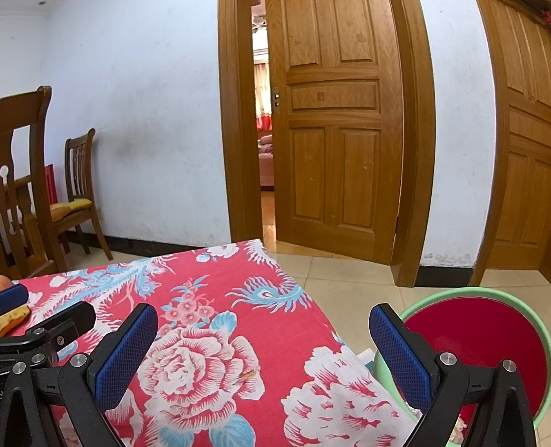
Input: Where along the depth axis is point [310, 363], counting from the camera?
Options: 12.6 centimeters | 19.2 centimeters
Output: 19.2 centimeters
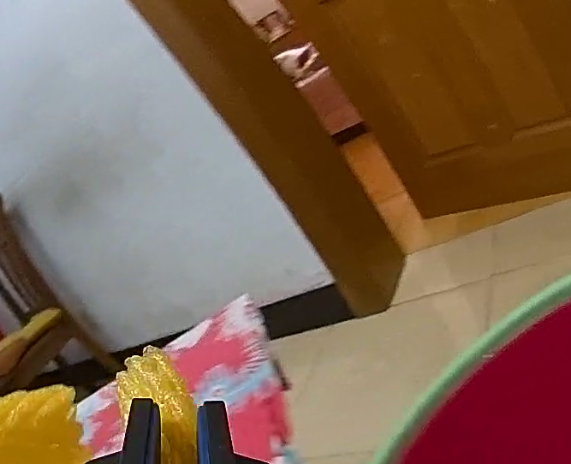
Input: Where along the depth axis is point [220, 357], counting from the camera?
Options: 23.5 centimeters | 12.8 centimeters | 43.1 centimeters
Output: 43.1 centimeters
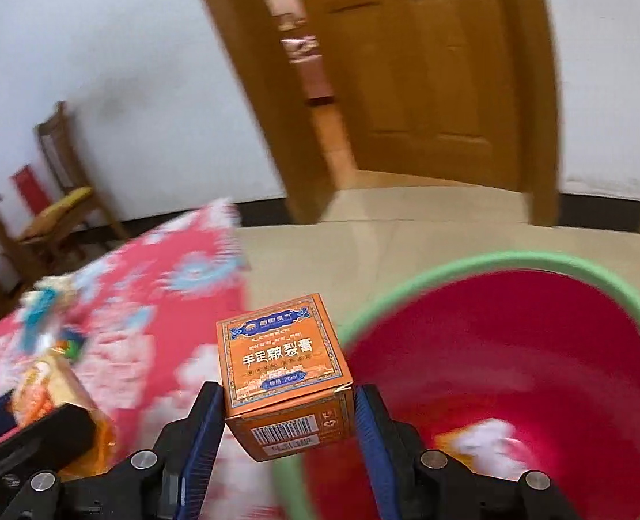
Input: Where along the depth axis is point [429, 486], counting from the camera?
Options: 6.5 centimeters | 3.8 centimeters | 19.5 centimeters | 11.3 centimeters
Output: 6.5 centimeters
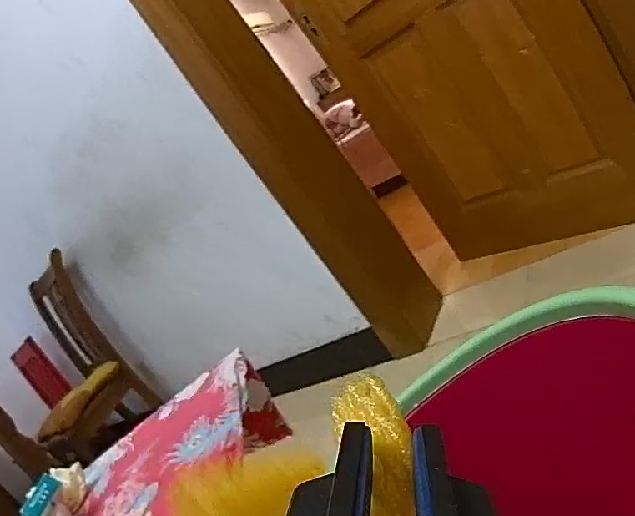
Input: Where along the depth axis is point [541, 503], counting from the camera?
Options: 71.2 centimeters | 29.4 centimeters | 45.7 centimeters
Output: 29.4 centimeters
